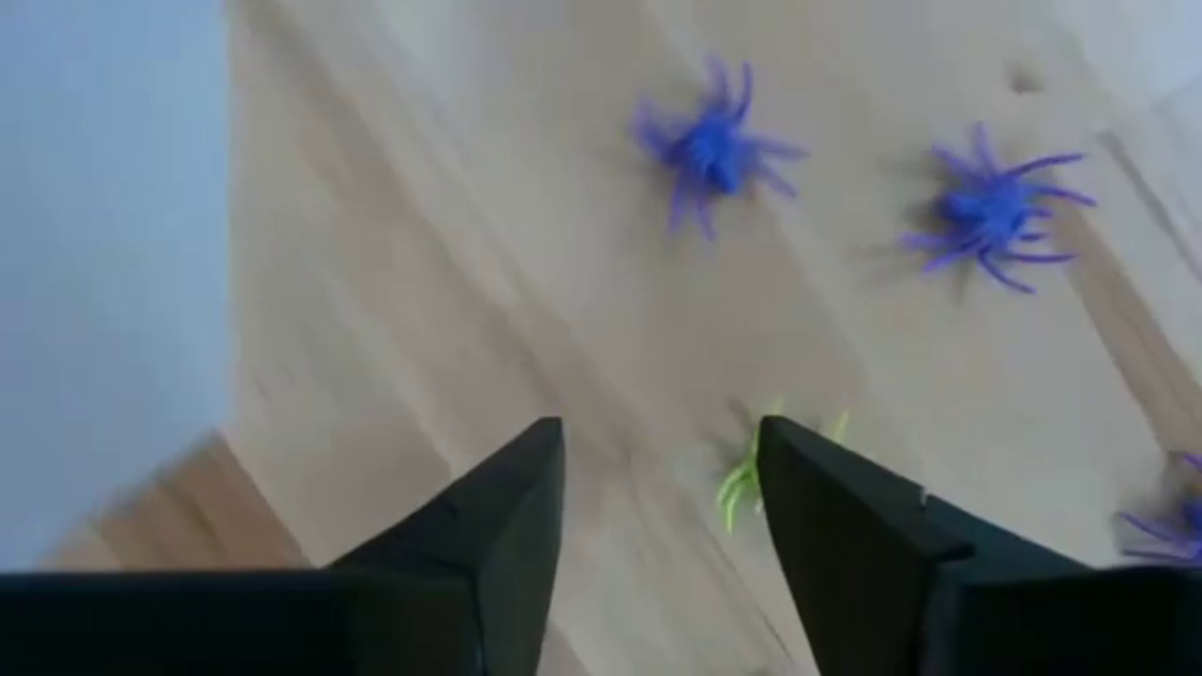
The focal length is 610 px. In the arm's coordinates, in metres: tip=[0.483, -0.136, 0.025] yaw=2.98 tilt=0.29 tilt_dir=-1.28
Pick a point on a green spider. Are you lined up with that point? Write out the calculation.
Green spider: at (740, 485)
Where the gripper would land: (676, 408)
Error right in the image ~ 0.015 m
Error up in the image ~ -0.017 m
Image right, in the arm's axes = (cos(yaw), sin(yaw)) = (cos(2.98), sin(2.98)) = (-0.987, 0.161)
Image up, in the arm's axes = (-sin(yaw), cos(yaw)) = (-0.161, -0.987)
Move = error right * image right + error up * image up = 0.015 * (-0.987, 0.161) + (-0.017) * (-0.161, -0.987) = (-0.012, 0.019) m
Target = tip + move = (0.483, -0.136) + (-0.012, 0.019) = (0.471, -0.117) m
Distance to move = sqrt((-0.012)**2 + 0.019**2) = 0.022 m
Lined up (within 0.02 m)? 0.022 >= 0.02, so no
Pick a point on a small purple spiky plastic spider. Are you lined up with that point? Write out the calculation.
Small purple spiky plastic spider: at (1171, 536)
Where the gripper would land: (676, 408)
Error right in the image ~ 0.108 m
Error up in the image ~ -0.026 m
Image right, in the arm's axes = (cos(yaw), sin(yaw)) = (cos(2.98), sin(2.98)) = (-0.987, 0.161)
Image up, in the arm's axes = (-sin(yaw), cos(yaw)) = (-0.161, -0.987)
Move = error right * image right + error up * image up = 0.108 * (-0.987, 0.161) + (-0.026) * (-0.161, -0.987) = (-0.102, 0.043) m
Target = tip + move = (0.483, -0.136) + (-0.102, 0.043) = (0.381, -0.093) m
Distance to move = sqrt((-0.102)**2 + 0.043**2) = 0.111 m
Lined up (within 0.02 m)? 0.111 >= 0.02, so no
